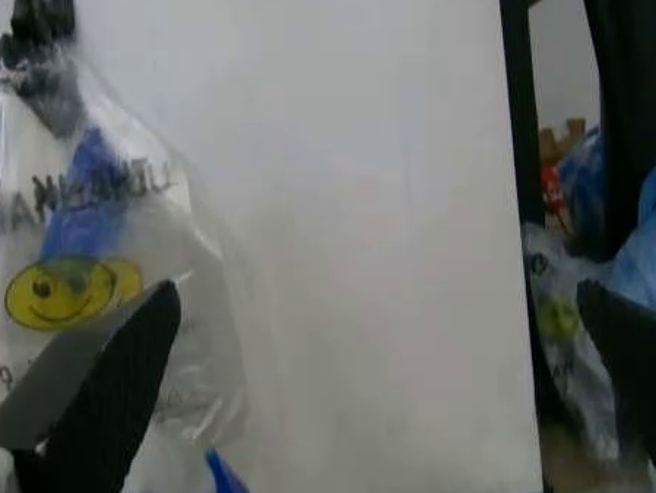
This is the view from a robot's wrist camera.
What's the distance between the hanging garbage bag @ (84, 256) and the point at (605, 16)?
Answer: roughly 79 centimeters
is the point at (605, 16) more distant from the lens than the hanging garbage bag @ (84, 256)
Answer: yep
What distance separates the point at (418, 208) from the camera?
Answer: roughly 55 centimeters
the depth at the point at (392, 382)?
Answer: roughly 56 centimeters
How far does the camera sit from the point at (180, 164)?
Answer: roughly 54 centimeters
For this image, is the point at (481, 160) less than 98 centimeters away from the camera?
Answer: yep
